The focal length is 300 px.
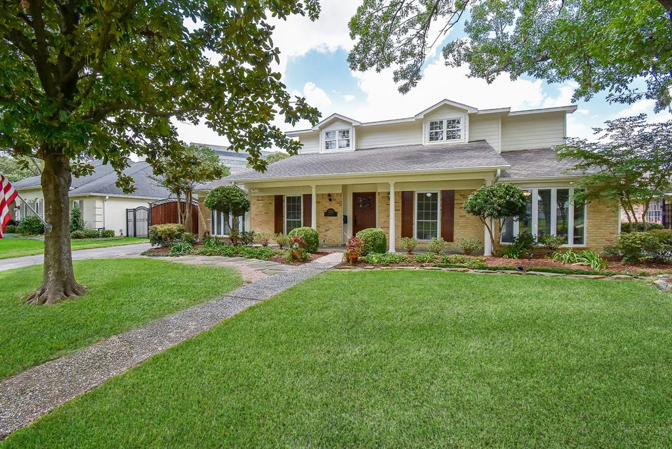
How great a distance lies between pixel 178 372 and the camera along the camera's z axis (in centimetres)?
310

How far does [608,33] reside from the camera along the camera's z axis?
7.10 metres

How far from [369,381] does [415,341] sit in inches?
43.0

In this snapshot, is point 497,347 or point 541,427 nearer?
point 541,427

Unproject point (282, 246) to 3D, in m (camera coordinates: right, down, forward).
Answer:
(-2.23, 0.91, 12.65)

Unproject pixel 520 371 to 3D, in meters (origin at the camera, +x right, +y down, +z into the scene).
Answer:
(1.84, 1.47, 3.04)

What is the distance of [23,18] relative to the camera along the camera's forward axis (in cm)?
423

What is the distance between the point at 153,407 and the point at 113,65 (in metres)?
4.09

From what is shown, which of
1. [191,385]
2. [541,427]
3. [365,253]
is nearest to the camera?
[541,427]

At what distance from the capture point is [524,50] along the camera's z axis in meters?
12.2

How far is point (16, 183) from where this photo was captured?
2666cm

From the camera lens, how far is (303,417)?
2420 mm

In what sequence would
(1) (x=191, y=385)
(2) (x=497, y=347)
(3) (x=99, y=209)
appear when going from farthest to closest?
1. (3) (x=99, y=209)
2. (2) (x=497, y=347)
3. (1) (x=191, y=385)

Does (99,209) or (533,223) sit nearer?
(533,223)

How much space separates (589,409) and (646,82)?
41.8 feet

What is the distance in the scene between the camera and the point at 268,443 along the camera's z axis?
215cm

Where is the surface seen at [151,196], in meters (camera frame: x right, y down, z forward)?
(-13.41, -2.03, 22.08)

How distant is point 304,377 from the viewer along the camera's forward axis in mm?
2975

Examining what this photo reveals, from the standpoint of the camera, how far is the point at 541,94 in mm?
14047

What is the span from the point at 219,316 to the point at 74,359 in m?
1.79

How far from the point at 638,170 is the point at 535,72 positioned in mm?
6331

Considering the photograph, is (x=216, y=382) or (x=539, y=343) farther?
(x=539, y=343)

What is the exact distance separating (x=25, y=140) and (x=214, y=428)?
5762 millimetres
